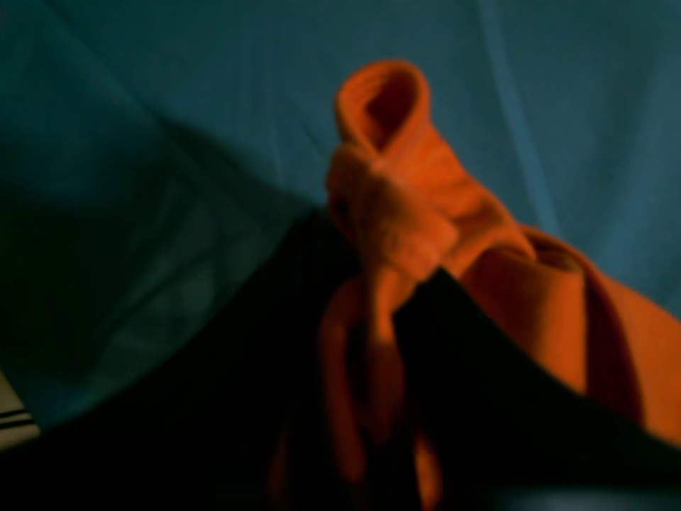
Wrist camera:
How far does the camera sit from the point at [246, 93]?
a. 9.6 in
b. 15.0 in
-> a. 9.6 in
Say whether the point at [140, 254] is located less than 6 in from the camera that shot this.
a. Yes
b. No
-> b. No
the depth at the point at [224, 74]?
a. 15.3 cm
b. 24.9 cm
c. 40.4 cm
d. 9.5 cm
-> b. 24.9 cm
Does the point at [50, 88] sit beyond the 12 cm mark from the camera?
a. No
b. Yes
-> b. Yes
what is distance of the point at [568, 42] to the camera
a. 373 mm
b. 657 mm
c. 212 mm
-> c. 212 mm
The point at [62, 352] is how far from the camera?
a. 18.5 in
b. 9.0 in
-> b. 9.0 in
